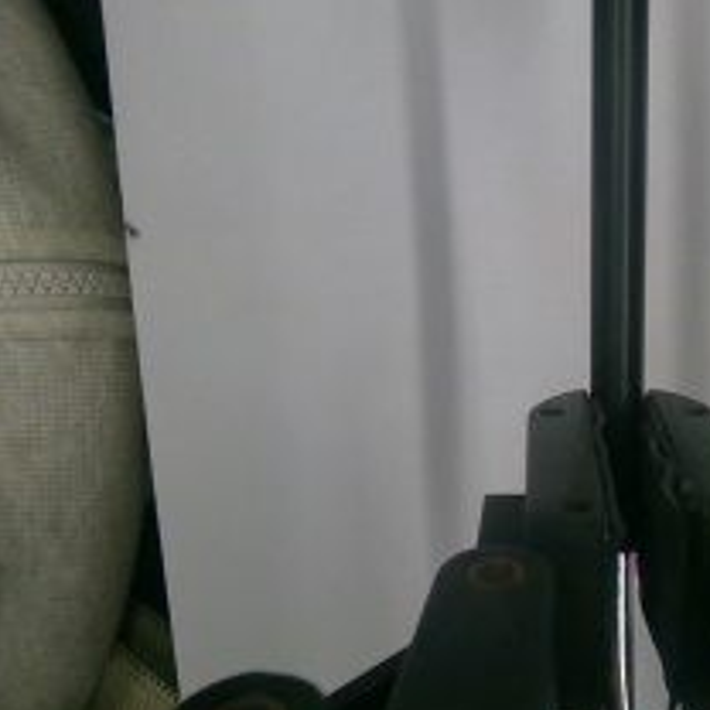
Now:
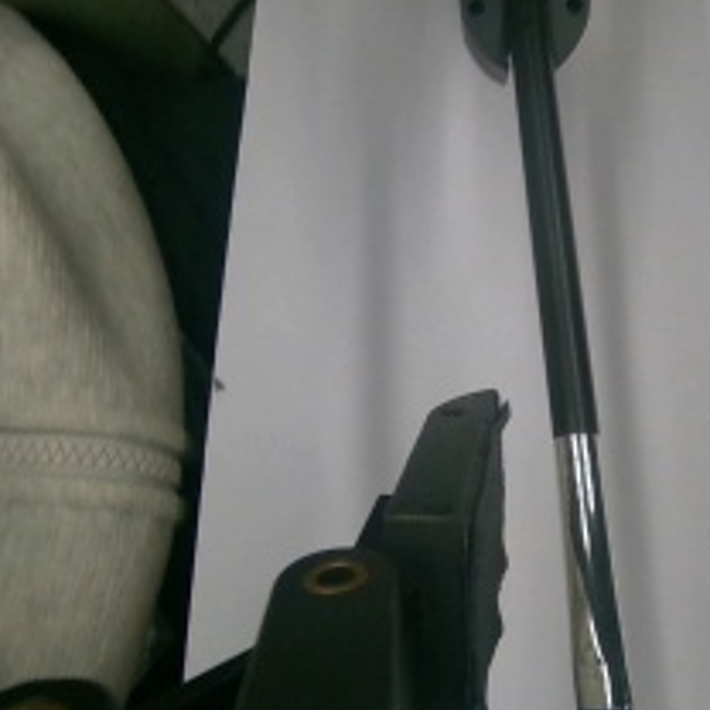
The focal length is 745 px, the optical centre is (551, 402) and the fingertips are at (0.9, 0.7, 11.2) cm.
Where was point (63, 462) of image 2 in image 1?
out of view
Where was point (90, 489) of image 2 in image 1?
[35, 320]
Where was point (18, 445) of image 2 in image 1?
out of view
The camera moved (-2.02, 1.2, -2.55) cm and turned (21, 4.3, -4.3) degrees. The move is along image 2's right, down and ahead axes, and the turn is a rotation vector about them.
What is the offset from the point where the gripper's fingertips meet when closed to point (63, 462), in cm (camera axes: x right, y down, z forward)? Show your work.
In image 1: out of view, so can't triangulate
Depth: about 19.5 cm
Right of the camera = (x - centre x) * depth / focal length = (63 - 551) * 19.5 / 745 = -12.8 cm
Down from the camera = (y - centre y) * depth / focal length = (462 - 402) * 19.5 / 745 = 1.6 cm
Offset = (right, down, depth) - fingertips = (-12.8, 1.6, 19.5) - (0.9, 0.7, 11.2) = (-13.7, 0.9, 8.3) cm
Between the fingers? no
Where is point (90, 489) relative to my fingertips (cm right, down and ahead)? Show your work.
In image 1: (35, 320)
Lens distortion: small
Corrected for the turn = (35, 320) rotated by (-21, -4.3, 4.3) degrees = (-66, 556)
Disparity in x = -66 - 90 = -156 px
Pixels from centre = -66 - 551 = -617 px
Depth = (focal length * move right - pixels from centre * move ahead) / disparity = (745 * (-2.02) - (-617) * (-2.55)) / (-156) = (-1504.9 - 1573.35) / (-156) = -3078.25 / (-156) = 19.7 cm
Right of the camera = (x - centre x) * depth / focal length = (90 - 551) * 19.7 / 745 = -12.2 cm
Down from the camera = (y - centre y) * depth / focal length = (489 - 402) * 19.7 / 745 = 2.3 cm
Offset = (right, down, depth) - fingertips = (-12.2, 2.3, 19.7) - (0.9, 0.7, 11.2) = (-13.1, 1.6, 8.5) cm
Between the fingers? no
